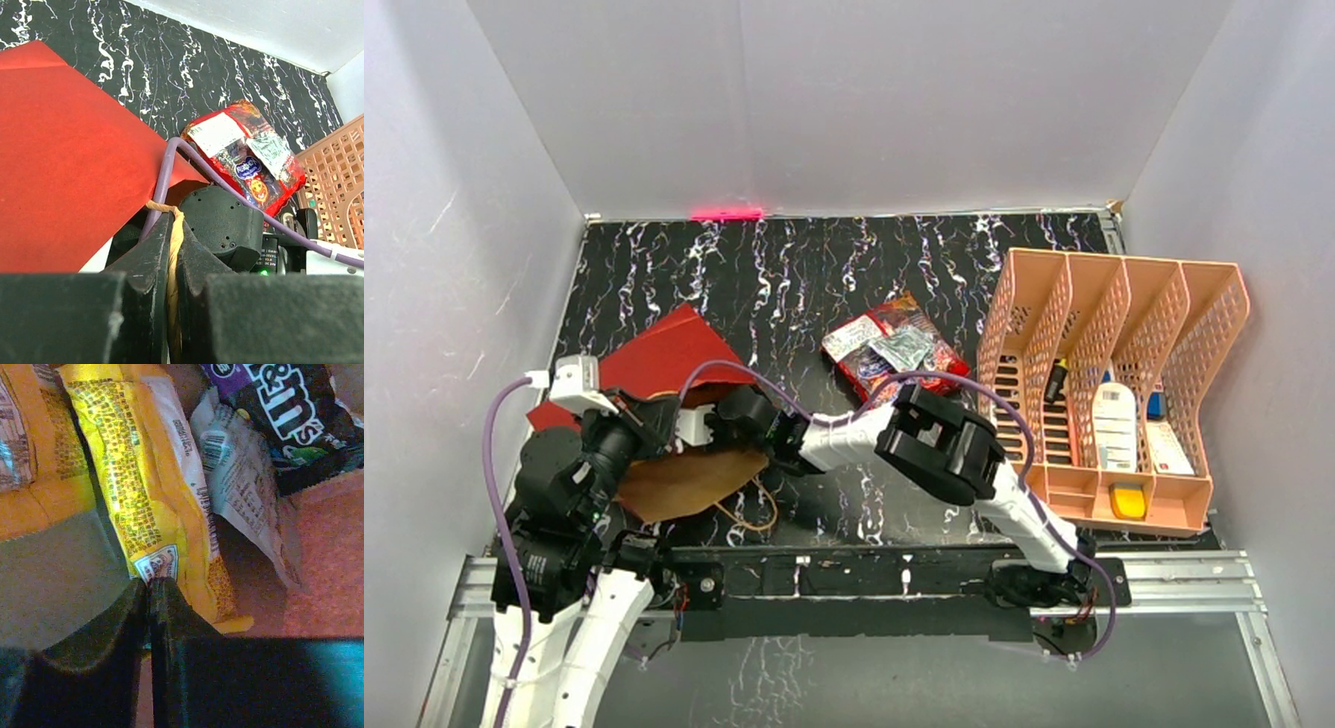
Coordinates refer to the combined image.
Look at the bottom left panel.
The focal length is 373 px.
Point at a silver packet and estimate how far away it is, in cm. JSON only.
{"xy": [246, 485], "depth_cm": 16.7}
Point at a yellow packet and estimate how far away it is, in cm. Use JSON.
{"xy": [147, 480], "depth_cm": 13.2}
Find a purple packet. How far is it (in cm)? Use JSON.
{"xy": [274, 376], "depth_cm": 17.2}
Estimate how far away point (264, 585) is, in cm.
20.6
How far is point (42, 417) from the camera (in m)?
0.121
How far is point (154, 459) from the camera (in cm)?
13.6
